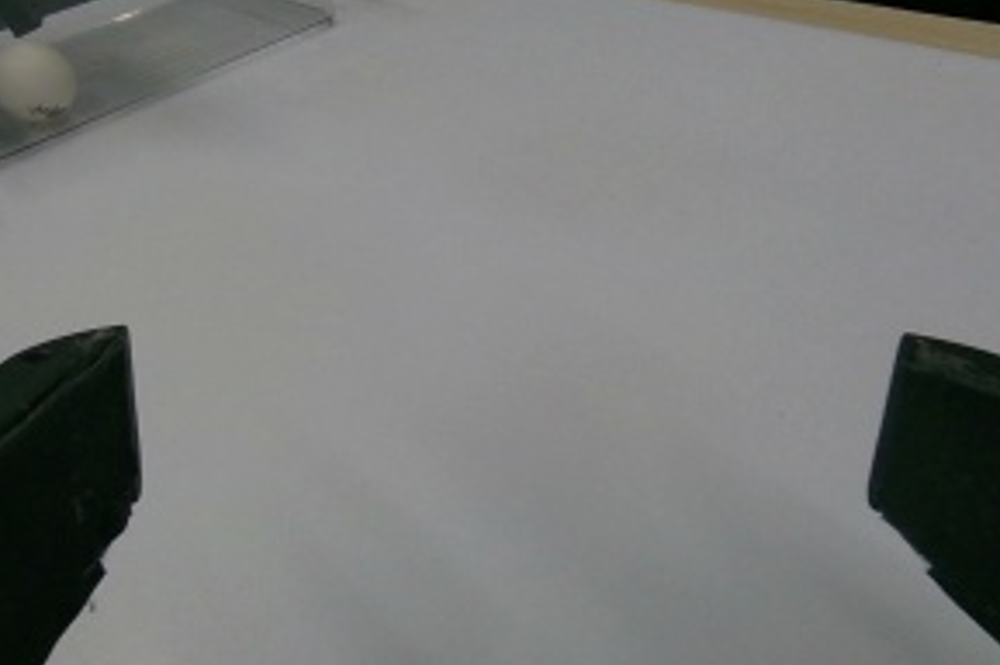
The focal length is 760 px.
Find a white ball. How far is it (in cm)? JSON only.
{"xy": [32, 81], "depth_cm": 37.2}
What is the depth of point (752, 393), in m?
0.208
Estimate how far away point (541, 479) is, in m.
0.194
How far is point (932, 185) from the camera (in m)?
0.272
